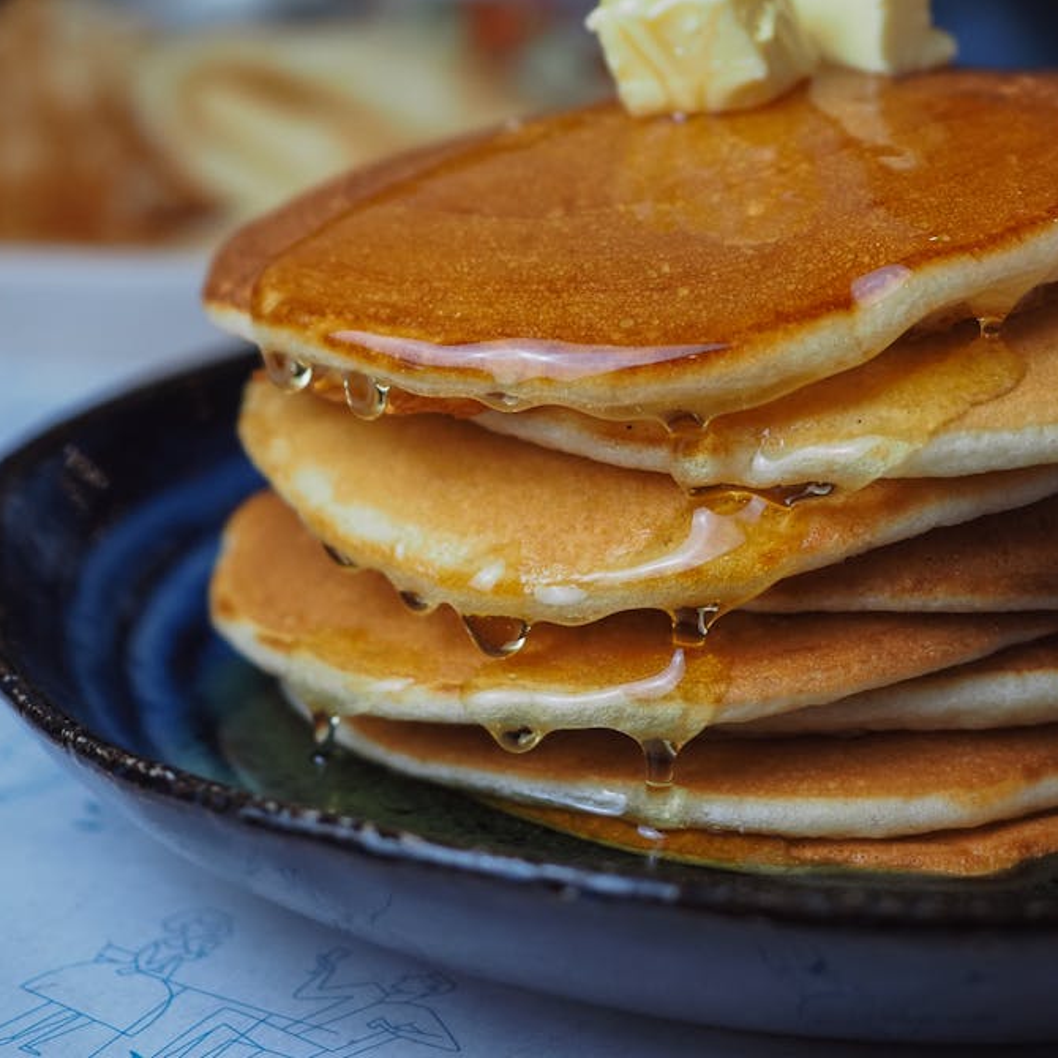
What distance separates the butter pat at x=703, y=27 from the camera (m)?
0.405 meters
